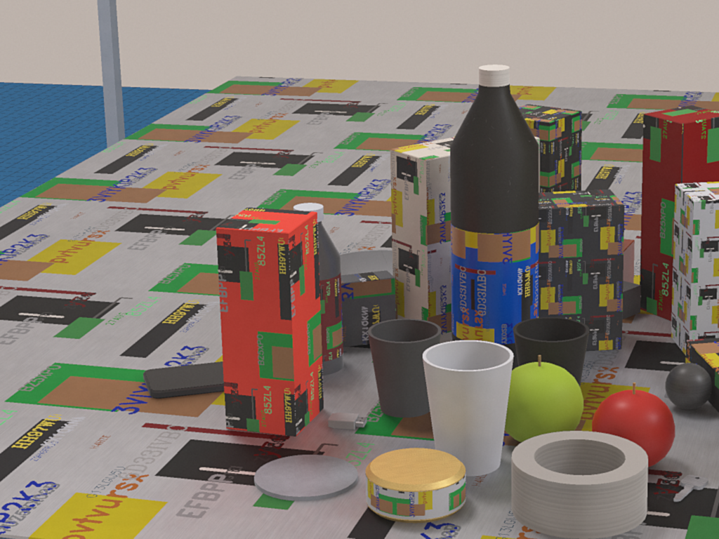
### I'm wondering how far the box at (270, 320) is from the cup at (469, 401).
Approximately 0.21 m

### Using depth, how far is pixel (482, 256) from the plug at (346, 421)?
Approximately 0.22 m

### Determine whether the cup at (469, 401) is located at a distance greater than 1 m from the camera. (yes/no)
Yes

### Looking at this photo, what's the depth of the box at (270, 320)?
Approximately 1.66 m

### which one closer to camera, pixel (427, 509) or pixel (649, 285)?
Pixel (427, 509)

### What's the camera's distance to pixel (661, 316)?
Approximately 1.99 m

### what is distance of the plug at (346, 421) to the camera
Approximately 1.70 m

